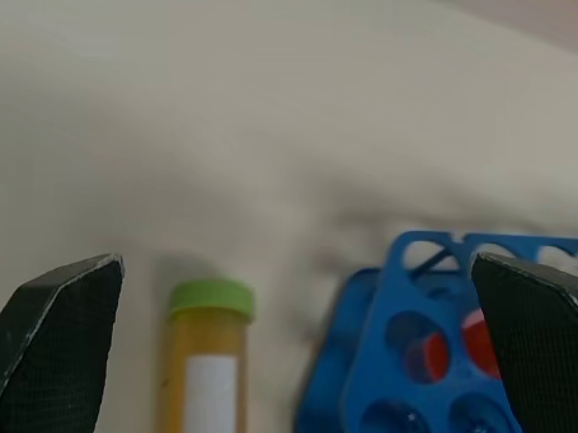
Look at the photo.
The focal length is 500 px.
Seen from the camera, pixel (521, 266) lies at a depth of 89 millimetres.
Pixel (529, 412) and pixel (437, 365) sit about 113 millimetres from each other.
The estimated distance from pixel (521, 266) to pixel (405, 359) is 110 millimetres.
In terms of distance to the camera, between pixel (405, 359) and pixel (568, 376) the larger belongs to pixel (405, 359).
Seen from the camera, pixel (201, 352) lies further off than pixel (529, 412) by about 94 millimetres.
